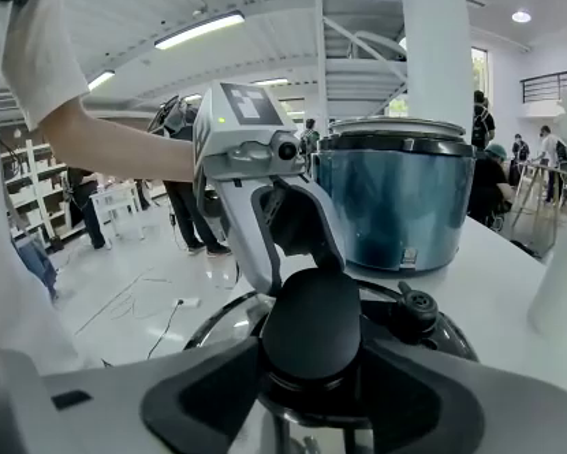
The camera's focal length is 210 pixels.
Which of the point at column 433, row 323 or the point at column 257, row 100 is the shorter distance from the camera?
point at column 433, row 323
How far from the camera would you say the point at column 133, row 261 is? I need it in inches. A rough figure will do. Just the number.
88
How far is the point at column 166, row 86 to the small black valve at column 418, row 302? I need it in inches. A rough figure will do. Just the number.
234
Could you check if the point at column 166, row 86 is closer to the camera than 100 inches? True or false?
false
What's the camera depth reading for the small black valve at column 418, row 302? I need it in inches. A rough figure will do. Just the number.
5
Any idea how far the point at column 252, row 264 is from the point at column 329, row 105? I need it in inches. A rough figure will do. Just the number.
90
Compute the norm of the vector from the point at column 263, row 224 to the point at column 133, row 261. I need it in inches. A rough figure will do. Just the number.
109
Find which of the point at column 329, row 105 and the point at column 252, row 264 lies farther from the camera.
point at column 329, row 105
